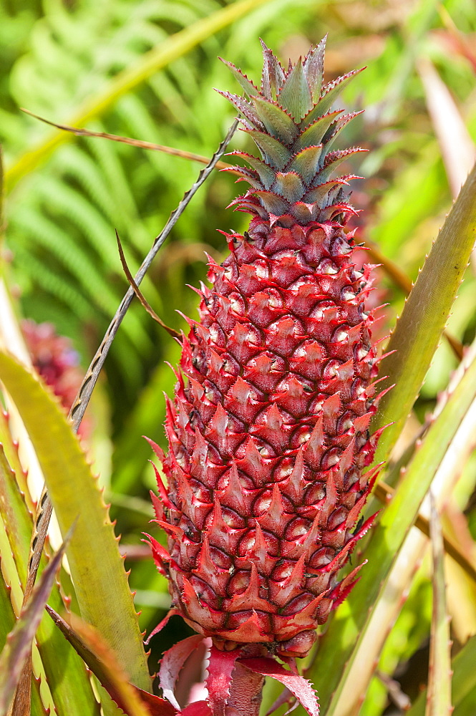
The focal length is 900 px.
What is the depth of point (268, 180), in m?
0.383
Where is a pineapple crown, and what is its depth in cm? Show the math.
Location: (293, 142)
Edge pixels: (261, 40), (300, 223)
Span in the image = sqrt((300 - 261)^2 + (223 - 40)^2) = 187 px
Actual span: about 7.8 cm
Distance = focal length * actual span / span in the image = 900 * 7.8 / 187 = 37.5 cm
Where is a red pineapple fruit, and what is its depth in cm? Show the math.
Location: (272, 389)
Edge pixels: (250, 642), (323, 41)
Span in the image = sqrt((323 - 250)^2 + (642 - 41)^2) = 605 px
Actual span: about 24.3 cm
Distance = focal length * actual span / span in the image = 900 * 24.3 / 605 = 36.1 cm
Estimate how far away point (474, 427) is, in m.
0.464
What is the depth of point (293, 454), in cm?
35.7
